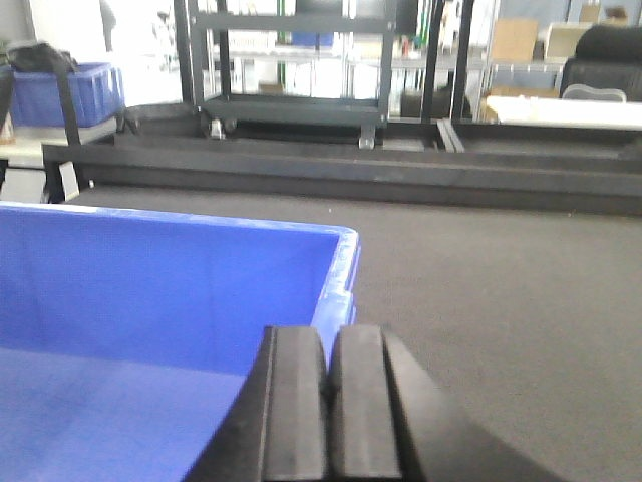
Tell me how far into the scene point (565,254) sits, measured from the camera. Give it in cm.
~81.7 centimeters.
From the camera, how far is point (260,322) (cm)?
~48.4 centimeters.
Where along the depth axis is point (332,179), counting from the camera (cm)?
~104.8 centimeters.
What's the depth of point (124,190) in this frame (cm)?
~111.0 centimeters.
Please tell me whether point (147,435) or point (549,366) is farther from the camera.
Point (549,366).
quick q: point (401,248) under 100 centimeters from the cam?
Yes.
